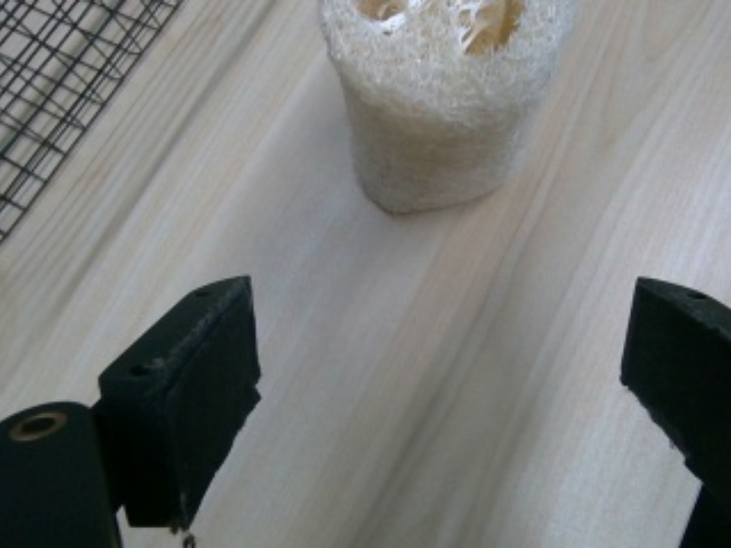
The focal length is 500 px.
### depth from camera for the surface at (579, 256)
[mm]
167 millimetres

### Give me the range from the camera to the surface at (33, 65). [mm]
221 millimetres

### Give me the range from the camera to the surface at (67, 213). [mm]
200 millimetres

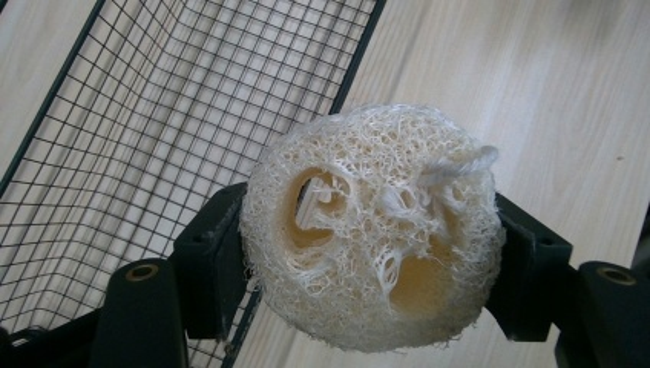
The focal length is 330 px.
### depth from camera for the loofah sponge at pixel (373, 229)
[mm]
65 millimetres

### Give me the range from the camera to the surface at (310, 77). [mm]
258 millimetres

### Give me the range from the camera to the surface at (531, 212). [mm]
254 millimetres

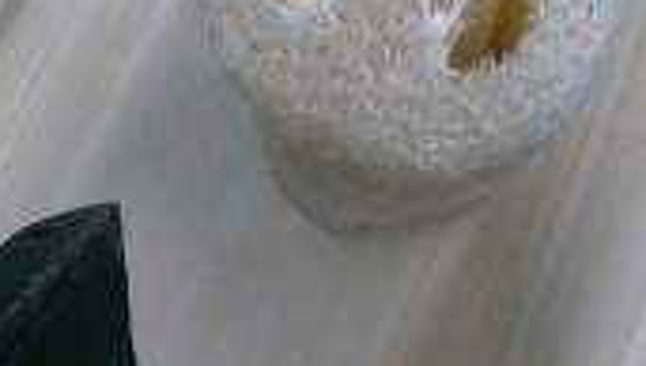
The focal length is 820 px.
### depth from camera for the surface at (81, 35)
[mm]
196 millimetres

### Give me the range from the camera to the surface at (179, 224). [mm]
183 millimetres

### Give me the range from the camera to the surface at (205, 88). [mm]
189 millimetres

